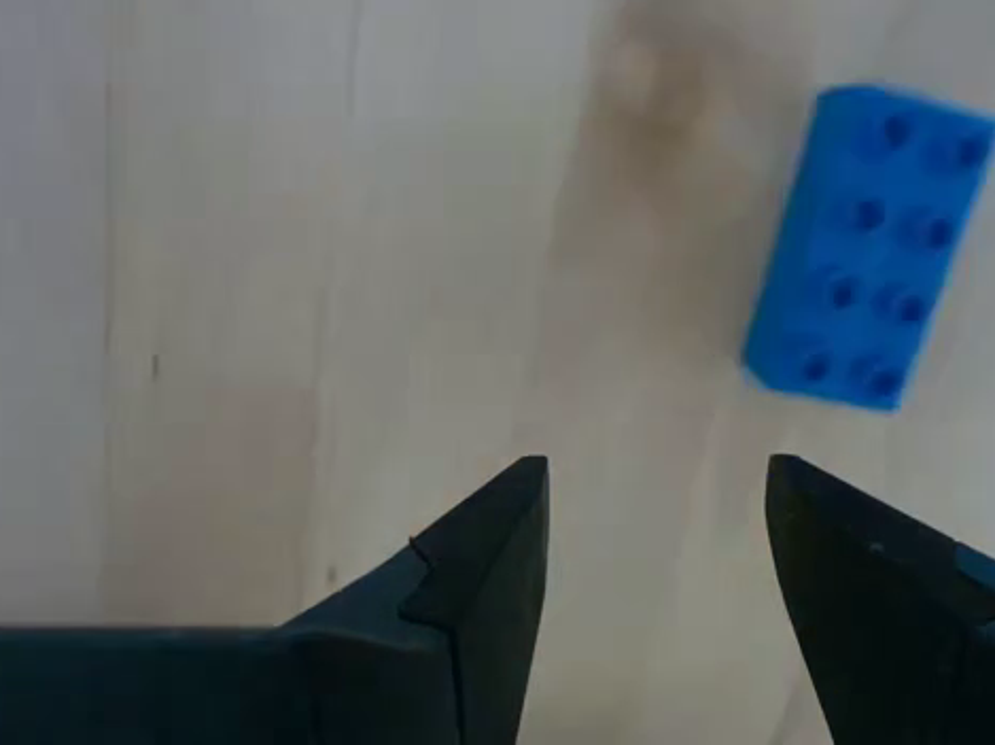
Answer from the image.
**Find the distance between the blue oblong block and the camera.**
In camera coordinates, the blue oblong block has a depth of 14.4 cm.

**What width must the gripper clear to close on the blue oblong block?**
The real-world width of the blue oblong block is close to 3.7 cm.

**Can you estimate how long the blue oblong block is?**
Tip to tip, the blue oblong block measures about 6.5 cm.

